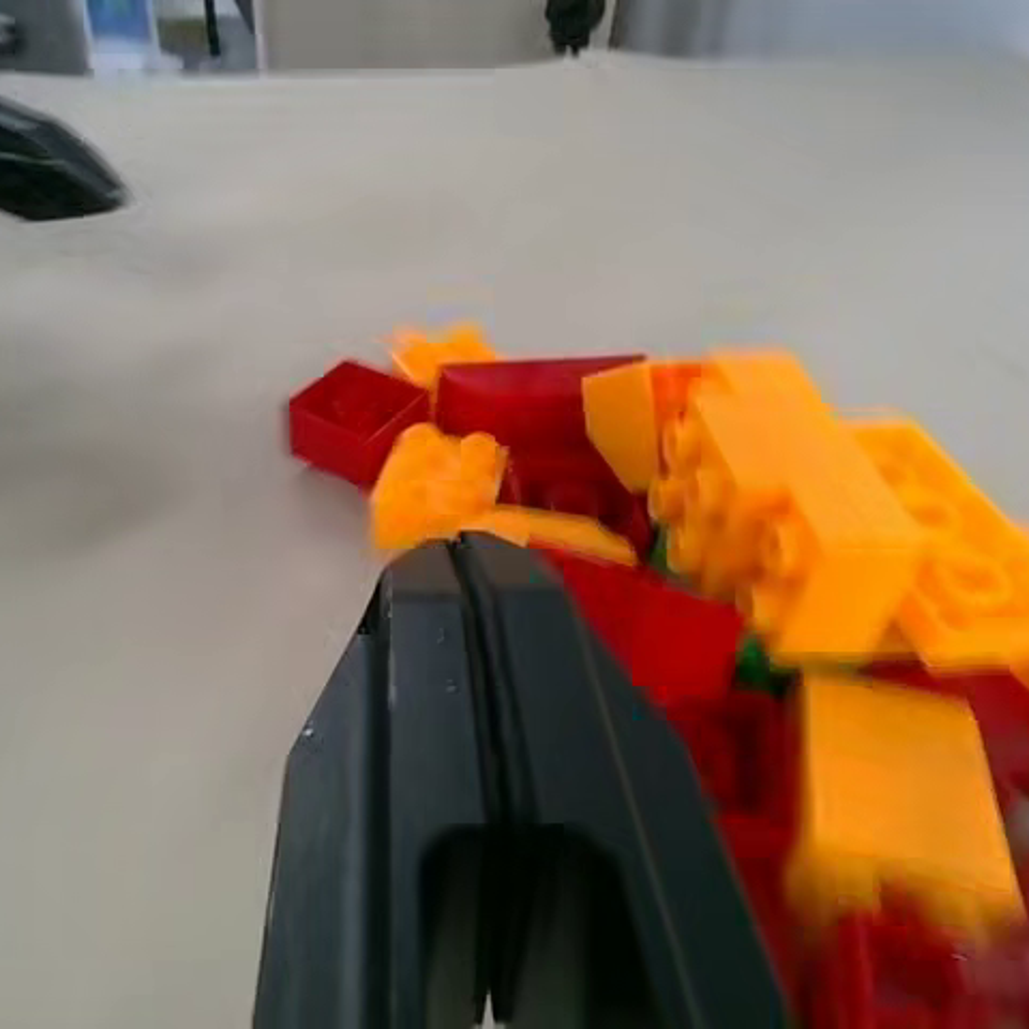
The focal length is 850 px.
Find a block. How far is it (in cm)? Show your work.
Location: (901, 819)
Edge pixels: (800, 803), (999, 814)
Span in pixels = sqrt((999 - 800)**2 + (814 - 803)**2) = 199 px
Actual span ~ 3.1 cm
Depth = focal length * actual span / span in pixels = 850 * 3.1 / 199 = 13.2 cm
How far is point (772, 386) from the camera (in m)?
0.174
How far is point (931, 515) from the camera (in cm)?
16.9
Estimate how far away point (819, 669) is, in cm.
15.4
